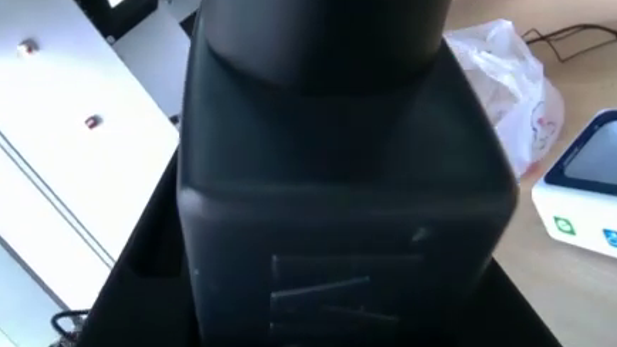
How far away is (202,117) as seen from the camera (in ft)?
0.188

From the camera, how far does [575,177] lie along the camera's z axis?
0.400 m

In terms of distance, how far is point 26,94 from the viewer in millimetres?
2812

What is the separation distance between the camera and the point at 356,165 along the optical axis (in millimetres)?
56

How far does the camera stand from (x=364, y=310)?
0.066 m

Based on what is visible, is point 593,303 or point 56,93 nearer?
point 593,303

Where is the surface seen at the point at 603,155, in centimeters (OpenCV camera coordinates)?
(23.3, -1.5, 39.6)

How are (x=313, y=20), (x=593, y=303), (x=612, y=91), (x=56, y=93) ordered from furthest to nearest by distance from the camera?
1. (x=56, y=93)
2. (x=612, y=91)
3. (x=593, y=303)
4. (x=313, y=20)

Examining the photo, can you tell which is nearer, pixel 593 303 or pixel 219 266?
pixel 219 266

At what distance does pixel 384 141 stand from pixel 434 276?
0.019 m

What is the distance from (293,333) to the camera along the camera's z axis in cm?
6.8

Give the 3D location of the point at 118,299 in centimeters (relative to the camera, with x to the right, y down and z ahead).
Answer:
(-3.1, 2.1, 7.3)

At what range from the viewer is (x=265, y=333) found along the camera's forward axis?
0.068 meters

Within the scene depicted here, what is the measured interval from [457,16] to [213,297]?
3.435 ft

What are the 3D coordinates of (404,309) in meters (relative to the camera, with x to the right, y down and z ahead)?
(0.013, 0.019, 0.067)

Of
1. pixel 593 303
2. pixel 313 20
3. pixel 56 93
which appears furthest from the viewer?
pixel 56 93

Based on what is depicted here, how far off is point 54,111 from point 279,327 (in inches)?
129.98

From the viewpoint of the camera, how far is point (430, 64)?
67mm

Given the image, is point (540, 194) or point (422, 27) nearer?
point (422, 27)

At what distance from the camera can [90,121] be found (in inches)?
116.11

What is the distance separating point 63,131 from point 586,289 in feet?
10.328

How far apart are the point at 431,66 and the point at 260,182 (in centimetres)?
3.2

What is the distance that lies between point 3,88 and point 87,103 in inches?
20.73
